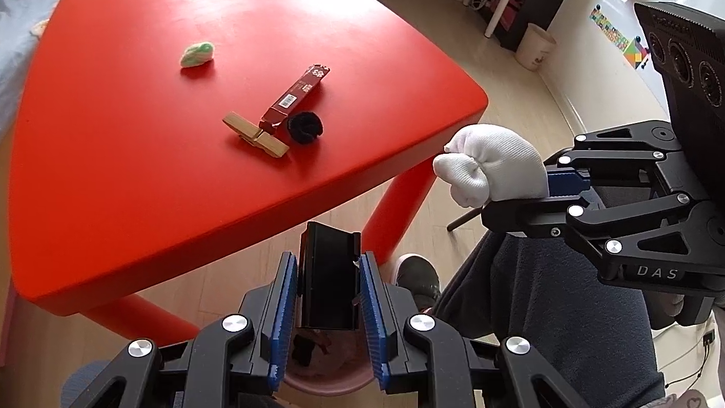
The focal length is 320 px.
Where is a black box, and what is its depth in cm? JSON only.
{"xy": [328, 276], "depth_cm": 11.2}
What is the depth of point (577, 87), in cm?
117.6
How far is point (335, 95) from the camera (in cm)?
28.7
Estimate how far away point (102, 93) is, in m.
0.251
